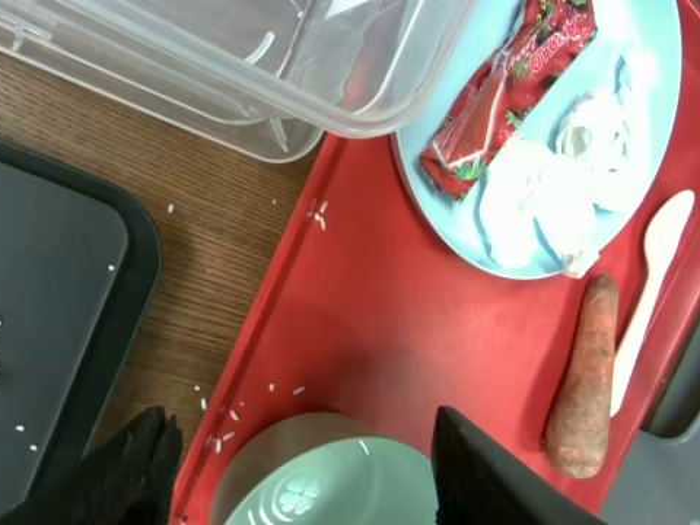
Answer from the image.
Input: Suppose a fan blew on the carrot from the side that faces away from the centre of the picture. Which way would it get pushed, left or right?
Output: left
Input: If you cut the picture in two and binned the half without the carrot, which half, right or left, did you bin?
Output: left
